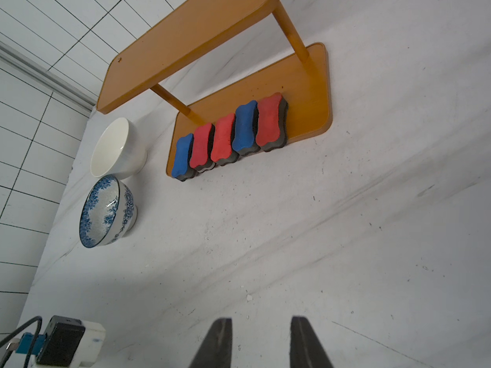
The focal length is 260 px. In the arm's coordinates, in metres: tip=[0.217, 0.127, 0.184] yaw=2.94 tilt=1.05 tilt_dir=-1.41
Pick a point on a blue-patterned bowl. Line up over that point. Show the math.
Blue-patterned bowl: at (117, 212)
Spot straight below the gripper: (369, 331)
Gap right in the image ≈ -0.345 m
Gap up in the image ≈ 0.156 m
Image right, in the arm's axes = (cos(yaw), sin(yaw)) = (cos(2.94), sin(2.94)) = (-0.980, 0.200)
Image up, in the arm's axes = (-sin(yaw), cos(yaw)) = (-0.200, -0.980)
Move = gap right · image right + gap up · image up = -0.345 · (-0.980, 0.200) + 0.156 · (-0.200, -0.980) = (0.307, -0.222) m
New position = tip + move = (0.217, 0.127) + (0.307, -0.222) = (0.524, -0.095) m
Length of the move = √(0.307² + (-0.222)²) = 0.379 m
Lined up before moving (within 0.02 m)? 0.379 ≥ 0.02, so no
